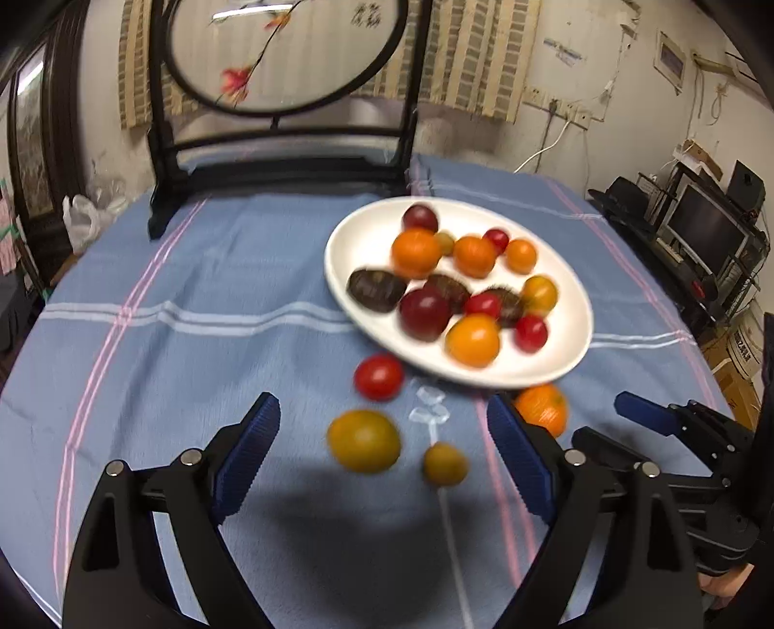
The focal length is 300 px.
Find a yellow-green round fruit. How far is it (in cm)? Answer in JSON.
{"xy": [364, 439], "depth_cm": 14.4}
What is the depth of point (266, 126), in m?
0.30
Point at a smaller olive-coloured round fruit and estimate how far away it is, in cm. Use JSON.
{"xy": [444, 463], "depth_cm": 15.0}
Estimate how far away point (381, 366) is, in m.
0.18
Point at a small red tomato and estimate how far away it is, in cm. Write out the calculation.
Location: (379, 376)
Endpoints: (362, 360), (397, 395)
Apparent span = √((397 − 362)² + (395 − 360)²) = 49 px
Physical span ≈ 3.1 cm
Depth = focal length × physical span / apparent span = 300 × 3.1 / 49 = 19.0 cm
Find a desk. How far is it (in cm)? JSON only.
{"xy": [194, 339], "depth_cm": 20.4}
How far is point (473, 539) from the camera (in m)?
0.13
